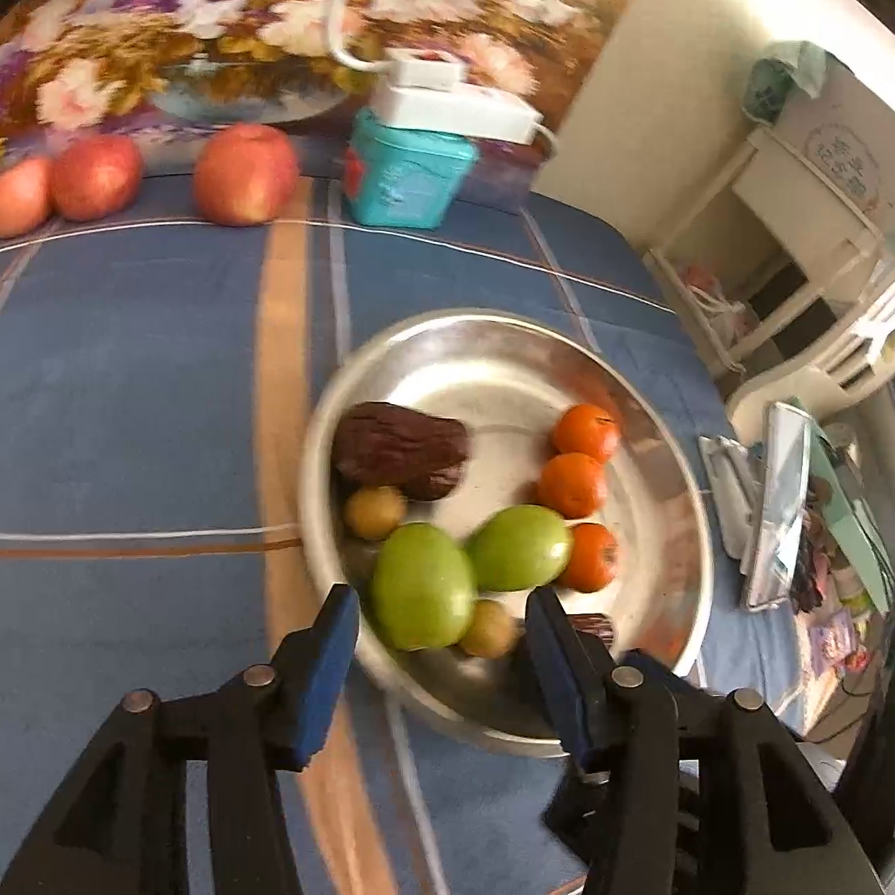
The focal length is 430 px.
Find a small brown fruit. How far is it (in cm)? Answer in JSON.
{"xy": [489, 629], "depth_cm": 16.2}
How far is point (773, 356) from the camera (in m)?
0.523
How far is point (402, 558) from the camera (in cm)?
15.5
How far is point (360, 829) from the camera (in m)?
0.128
